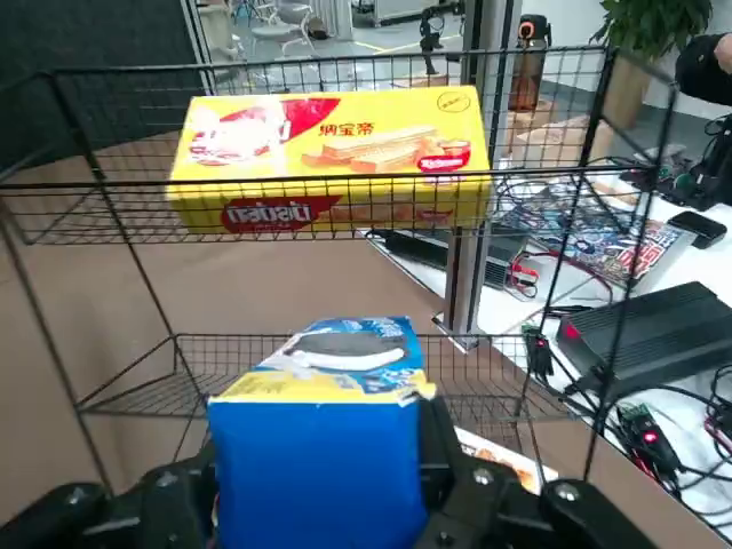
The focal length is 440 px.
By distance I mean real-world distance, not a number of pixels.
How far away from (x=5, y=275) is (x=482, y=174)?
100.9 cm

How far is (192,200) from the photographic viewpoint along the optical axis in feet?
0.87

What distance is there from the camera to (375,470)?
11.2cm

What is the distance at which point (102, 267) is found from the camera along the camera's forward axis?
880mm

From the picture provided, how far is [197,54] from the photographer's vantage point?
4.332 ft

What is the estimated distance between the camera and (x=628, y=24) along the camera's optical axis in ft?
9.19

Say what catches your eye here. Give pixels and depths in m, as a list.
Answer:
- blue Oreo cookies [319, 440]: 0.112 m
- yellow wafer box [331, 160]: 0.274 m

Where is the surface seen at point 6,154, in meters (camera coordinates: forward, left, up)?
(1.206, 0.998, 0.342)

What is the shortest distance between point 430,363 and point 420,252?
9.88 inches

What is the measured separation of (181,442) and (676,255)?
88.0cm

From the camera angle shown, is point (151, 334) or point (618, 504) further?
point (151, 334)

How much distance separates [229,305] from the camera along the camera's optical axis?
2.528 ft

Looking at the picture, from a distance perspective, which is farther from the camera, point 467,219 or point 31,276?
point 31,276

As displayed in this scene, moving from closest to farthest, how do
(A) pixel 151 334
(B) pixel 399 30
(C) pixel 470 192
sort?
(C) pixel 470 192 → (A) pixel 151 334 → (B) pixel 399 30

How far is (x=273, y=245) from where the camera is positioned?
907 millimetres

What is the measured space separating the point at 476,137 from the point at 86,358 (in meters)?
0.69

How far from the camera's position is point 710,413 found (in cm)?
56.2

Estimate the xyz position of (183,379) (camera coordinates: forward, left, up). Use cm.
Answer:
(64.5, 27.2, -14.6)
